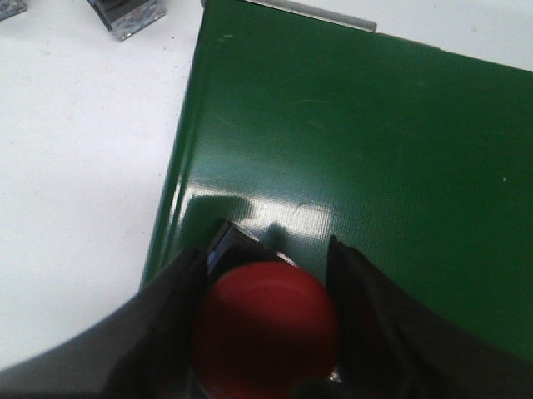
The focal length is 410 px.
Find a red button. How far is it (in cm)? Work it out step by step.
Location: (267, 333)
Endpoints: (193, 330), (337, 330)
Apparent size = 337 − 193 = 144 px
Real size ≈ 3.7 cm
Distance = focal length × real size ÷ apparent size = 410 × 3.7 ÷ 144 = 10.5 cm
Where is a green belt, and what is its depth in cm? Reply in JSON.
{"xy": [374, 150], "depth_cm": 18.7}
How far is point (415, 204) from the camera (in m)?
0.187
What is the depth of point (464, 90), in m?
0.193
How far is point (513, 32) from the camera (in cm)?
27.7
